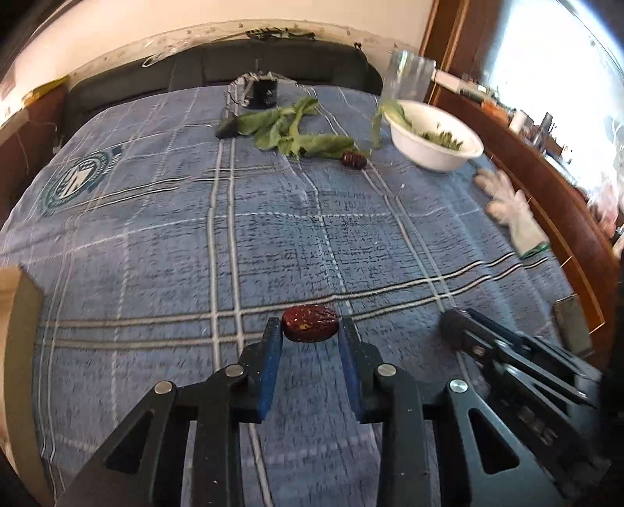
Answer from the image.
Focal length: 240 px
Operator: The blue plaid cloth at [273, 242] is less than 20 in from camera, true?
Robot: Yes
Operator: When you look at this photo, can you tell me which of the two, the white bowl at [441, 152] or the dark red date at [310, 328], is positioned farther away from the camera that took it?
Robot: The white bowl
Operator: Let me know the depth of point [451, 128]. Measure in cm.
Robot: 28.4 cm
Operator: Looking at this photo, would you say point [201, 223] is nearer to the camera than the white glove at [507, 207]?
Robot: Yes
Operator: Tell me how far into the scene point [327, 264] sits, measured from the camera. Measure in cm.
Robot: 16.3 cm
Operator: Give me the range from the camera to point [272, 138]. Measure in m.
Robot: 0.246 m
